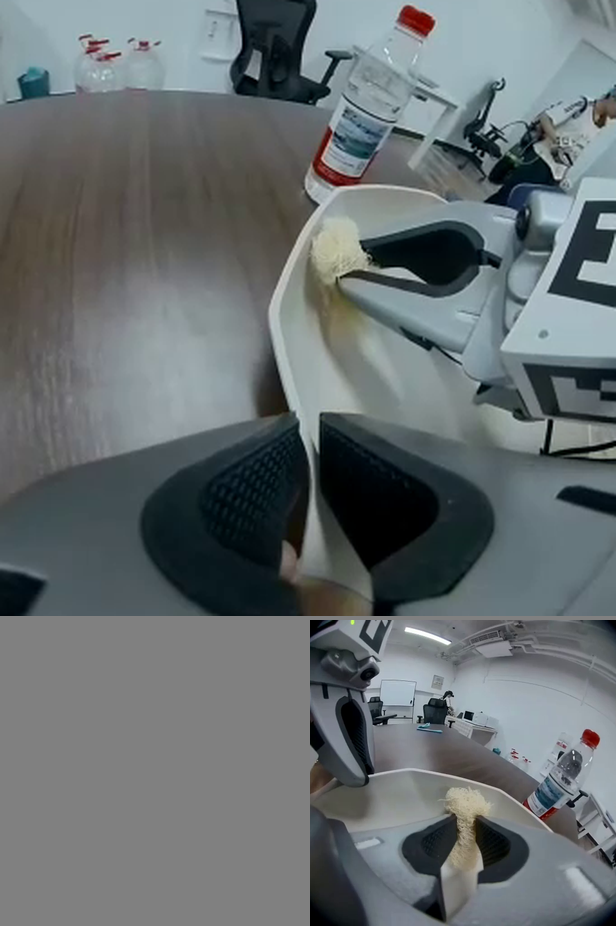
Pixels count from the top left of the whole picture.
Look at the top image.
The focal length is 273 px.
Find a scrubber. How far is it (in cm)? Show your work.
Position in the image: (337, 250)
Edges: (324, 222), (344, 273)
Span in pixels = √((344 - 324)² + (273 - 222)²) = 55 px
True span ≈ 3.7 cm
Distance from the camera = focal length · true span / span in pixels = 273 · 3.7 / 55 = 18.4 cm
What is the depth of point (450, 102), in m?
1.740
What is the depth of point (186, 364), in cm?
17.9
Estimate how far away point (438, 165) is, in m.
3.088
